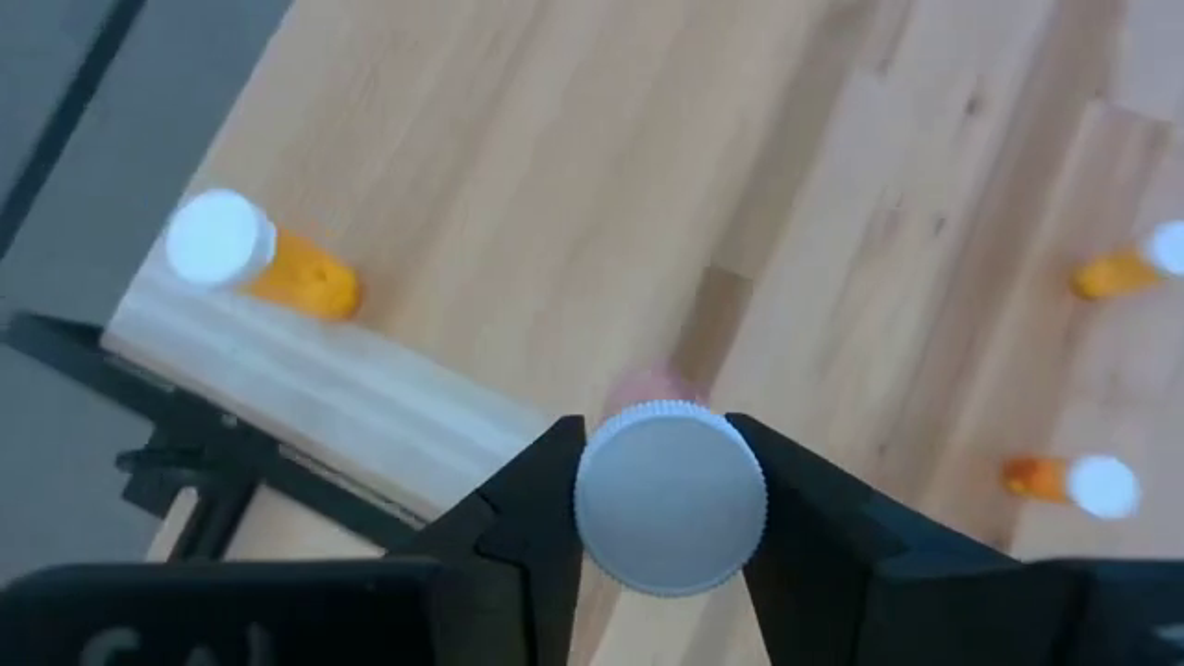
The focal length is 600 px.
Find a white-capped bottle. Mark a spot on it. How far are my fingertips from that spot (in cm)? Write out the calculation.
Where the fingertips would meet: at (653, 443), depth: about 11.0 cm
White-capped bottle: at (670, 500), depth: about 8.0 cm
Forward = object depth - fingertip depth = 8.0 - 11.0 = -3.0 cm
Right of the fingertips: about 0.0 cm
Down from the fingertips: about 0.2 cm
Straight-line distance = sqrt(forward^2 + right^2 + down^2) = sqrt((-3.0)^2 + 0.0^2 + 0.2^2) = 3.0 cm
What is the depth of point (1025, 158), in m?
0.34
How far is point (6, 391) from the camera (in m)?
1.33
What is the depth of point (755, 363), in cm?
34.2
